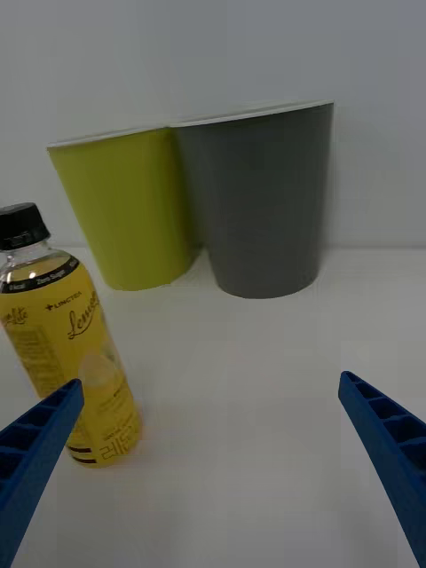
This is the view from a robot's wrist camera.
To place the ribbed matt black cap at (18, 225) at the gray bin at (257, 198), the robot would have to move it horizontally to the right in the image.
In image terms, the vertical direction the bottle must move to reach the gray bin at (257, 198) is up.
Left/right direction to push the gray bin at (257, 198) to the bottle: left.
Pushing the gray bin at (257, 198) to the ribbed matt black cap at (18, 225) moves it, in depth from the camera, closer
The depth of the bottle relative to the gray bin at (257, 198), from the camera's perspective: closer.
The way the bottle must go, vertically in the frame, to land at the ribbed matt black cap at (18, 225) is up.
